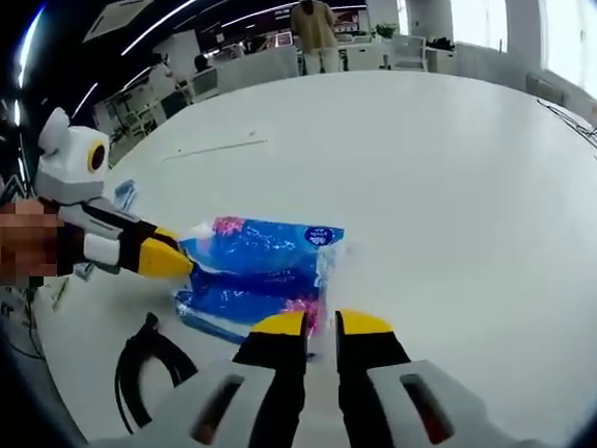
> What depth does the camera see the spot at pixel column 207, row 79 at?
2213mm
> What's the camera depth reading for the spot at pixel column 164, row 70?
2439mm
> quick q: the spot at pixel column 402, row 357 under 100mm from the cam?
Yes
